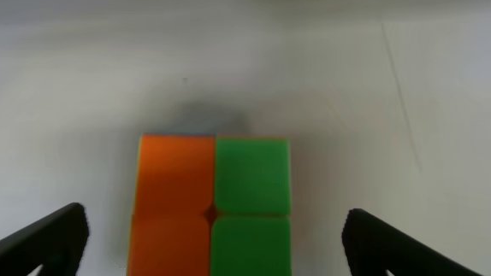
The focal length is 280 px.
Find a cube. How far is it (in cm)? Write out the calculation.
Position in the image: (252, 160)
Opposite edges: (252, 138), (252, 214)
Span in the image = 214 − 138 = 76 px
Actual span ≈ 3.1 cm
Distance = focal length × actual span / span in the image = 280 × 3.1 / 76 = 11.4 cm
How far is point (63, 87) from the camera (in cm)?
17.1
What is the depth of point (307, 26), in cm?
18.4
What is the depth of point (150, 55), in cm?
17.7
